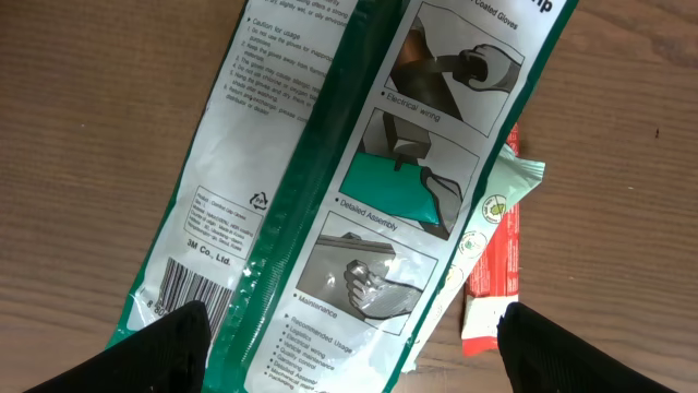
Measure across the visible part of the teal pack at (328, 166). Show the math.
Physical span: about 12.7 cm
Edges: (205, 108), (463, 230)
Span in the image = sqrt((463 - 205)^2 + (230 - 108)^2) = 285 px
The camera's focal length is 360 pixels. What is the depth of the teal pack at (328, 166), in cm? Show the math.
Distance = focal length * physical span / span in the image = 360 * 12.7 / 285 = 16.0 cm
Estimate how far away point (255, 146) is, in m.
0.16
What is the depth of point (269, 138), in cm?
15.5
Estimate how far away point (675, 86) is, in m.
0.19
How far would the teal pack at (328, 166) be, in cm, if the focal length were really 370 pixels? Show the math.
Distance = focal length * physical span / span in the image = 370 * 12.7 / 285 = 16.5 cm
